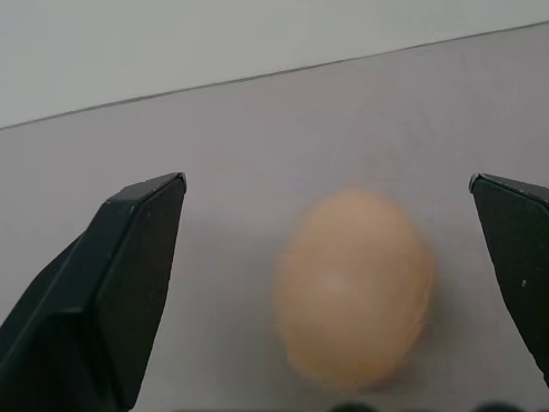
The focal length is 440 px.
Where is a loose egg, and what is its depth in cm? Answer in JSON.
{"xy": [354, 287], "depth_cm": 9.9}
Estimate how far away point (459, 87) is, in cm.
17.0
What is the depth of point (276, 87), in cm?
17.4
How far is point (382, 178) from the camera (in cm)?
14.8
